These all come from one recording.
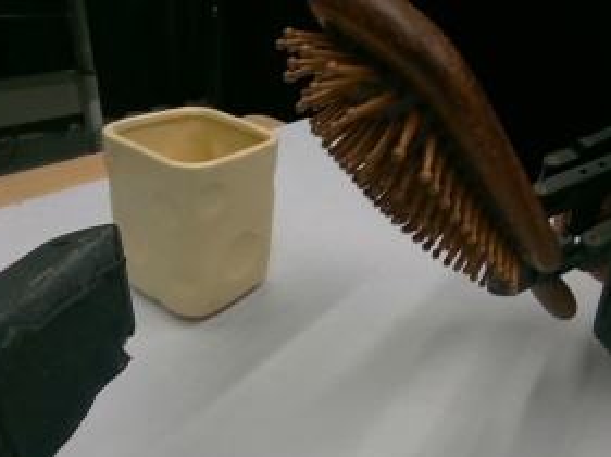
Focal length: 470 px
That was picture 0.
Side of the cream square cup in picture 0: left.
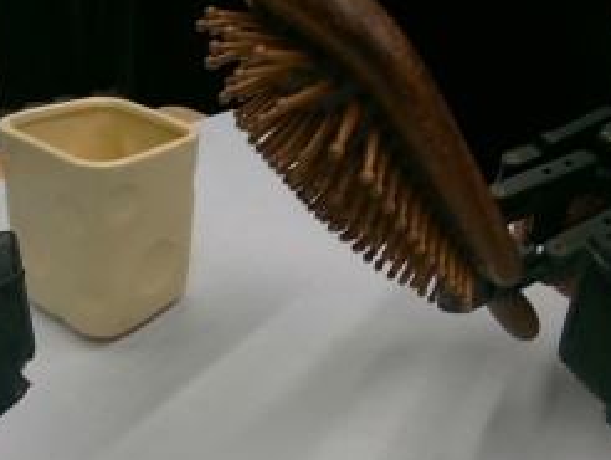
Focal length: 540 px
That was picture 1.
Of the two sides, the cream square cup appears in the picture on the left.
